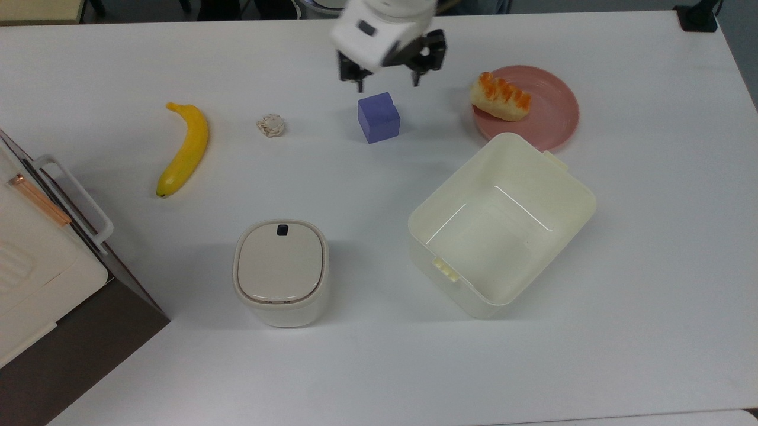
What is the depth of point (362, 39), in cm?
56.4
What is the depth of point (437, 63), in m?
0.718
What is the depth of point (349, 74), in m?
0.724
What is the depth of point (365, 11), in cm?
56.3
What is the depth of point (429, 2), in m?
0.550
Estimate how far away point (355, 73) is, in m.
0.721
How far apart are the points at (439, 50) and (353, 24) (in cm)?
16.2
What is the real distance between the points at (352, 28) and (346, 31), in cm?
0.7
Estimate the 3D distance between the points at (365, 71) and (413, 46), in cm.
9.6
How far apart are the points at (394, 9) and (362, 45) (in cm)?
5.0
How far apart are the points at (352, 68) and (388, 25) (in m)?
0.168
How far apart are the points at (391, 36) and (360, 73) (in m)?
0.157
